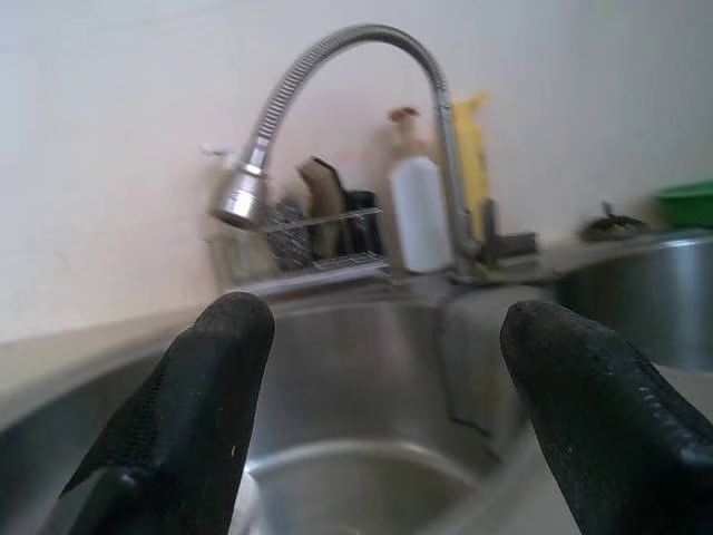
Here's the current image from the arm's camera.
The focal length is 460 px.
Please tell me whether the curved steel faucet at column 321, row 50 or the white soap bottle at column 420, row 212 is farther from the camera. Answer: the white soap bottle
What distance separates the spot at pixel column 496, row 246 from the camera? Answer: 0.437 m
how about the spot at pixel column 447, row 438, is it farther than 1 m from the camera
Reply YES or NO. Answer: NO
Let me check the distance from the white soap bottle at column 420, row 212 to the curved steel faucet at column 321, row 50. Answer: 0.212 m
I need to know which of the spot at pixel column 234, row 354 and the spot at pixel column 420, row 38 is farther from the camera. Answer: the spot at pixel column 420, row 38
